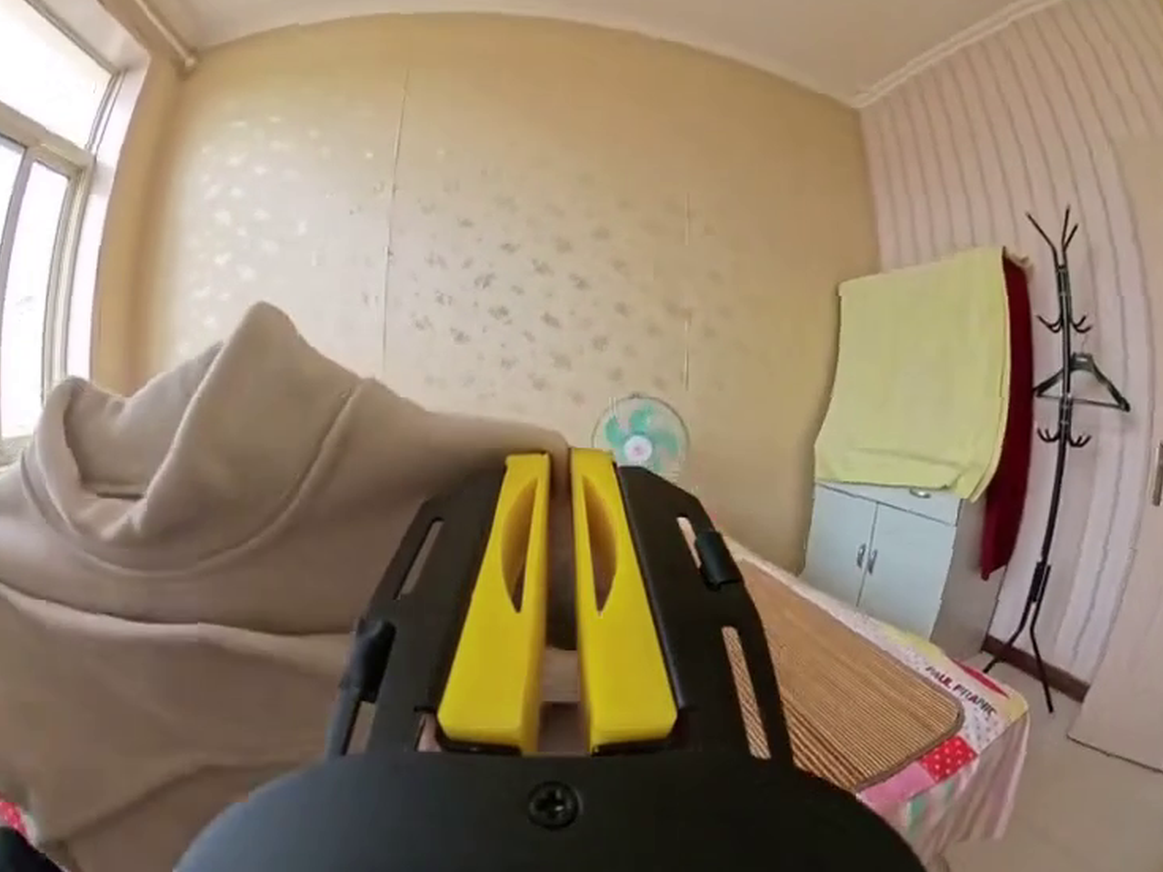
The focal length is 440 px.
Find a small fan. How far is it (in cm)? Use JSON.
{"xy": [640, 432], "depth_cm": 186.0}
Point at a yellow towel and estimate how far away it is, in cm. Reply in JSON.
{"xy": [916, 385], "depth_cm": 170.0}
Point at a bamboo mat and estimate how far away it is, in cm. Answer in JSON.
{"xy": [822, 670], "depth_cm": 73.4}
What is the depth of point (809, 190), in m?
2.12
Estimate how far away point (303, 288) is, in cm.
183.7
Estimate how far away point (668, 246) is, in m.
2.08
